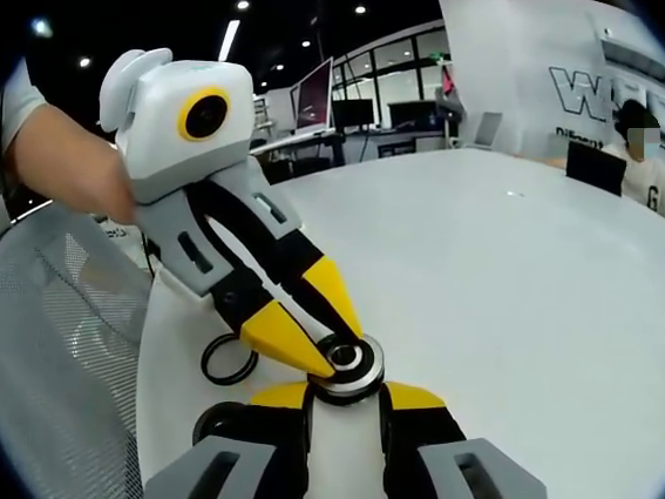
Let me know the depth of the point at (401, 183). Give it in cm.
About 46.9cm from the camera.
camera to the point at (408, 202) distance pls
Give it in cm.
Approximately 37.0cm.
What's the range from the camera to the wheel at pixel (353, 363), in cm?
Looks like 11.7cm.
